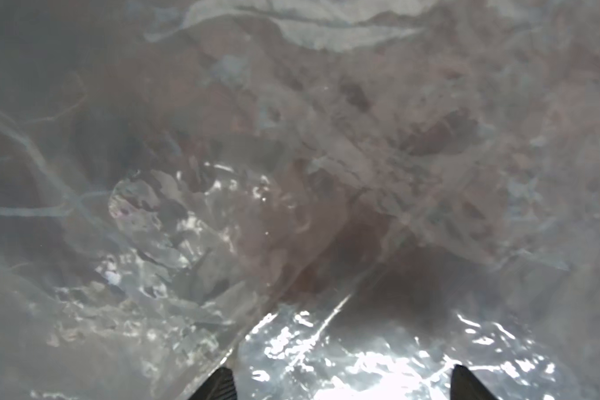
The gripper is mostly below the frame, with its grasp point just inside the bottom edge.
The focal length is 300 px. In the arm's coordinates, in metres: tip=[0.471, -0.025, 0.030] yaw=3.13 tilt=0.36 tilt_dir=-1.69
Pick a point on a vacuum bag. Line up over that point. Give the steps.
Vacuum bag: at (378, 391)
Where the gripper would land: (342, 358)
Gap right in the picture ≈ 0.014 m
Gap up in the picture ≈ -0.013 m
Picture right, in the arm's axes = (cos(yaw), sin(yaw)) = (cos(3.13), sin(3.13)) = (-1.000, 0.012)
Picture up, in the arm's axes = (-sin(yaw), cos(yaw)) = (-0.012, -1.000)
Move = gap right × picture right + gap up × picture up = 0.014 × (-1.000, 0.012) + (-0.013) × (-0.012, -1.000) = (-0.014, 0.013) m
Target = tip + move = (0.471, -0.025) + (-0.014, 0.013) = (0.457, -0.012) m
Distance to move = √((-0.014)² + 0.013²) = 0.019 m
Already lined up (within 0.02 m)? 0.019 < 0.02, so yes
